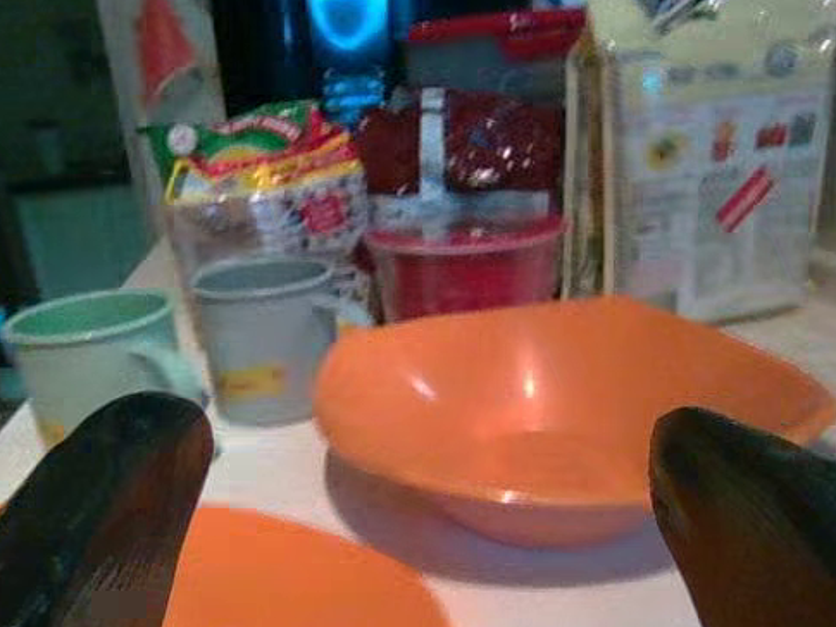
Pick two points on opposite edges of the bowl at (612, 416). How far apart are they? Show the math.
Physical size ≈ 17.4 cm
Endpoints: (328, 451), (828, 390)
Size in pixels = √((828 - 328)² + (451 - 390)²) = 504 px
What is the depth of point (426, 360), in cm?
34.6
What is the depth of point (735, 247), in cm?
44.9
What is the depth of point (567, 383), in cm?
34.7
